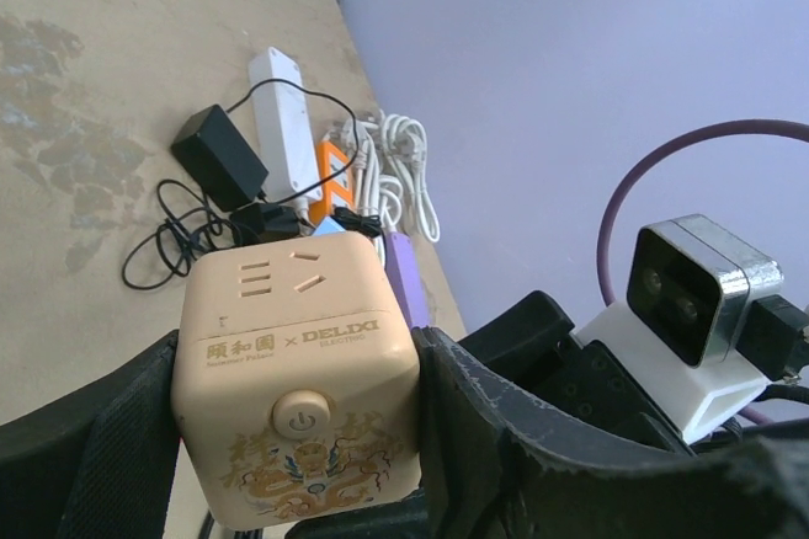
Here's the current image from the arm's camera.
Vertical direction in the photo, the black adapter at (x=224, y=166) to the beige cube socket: down.
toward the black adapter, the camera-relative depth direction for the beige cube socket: farther
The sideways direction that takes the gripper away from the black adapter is right.
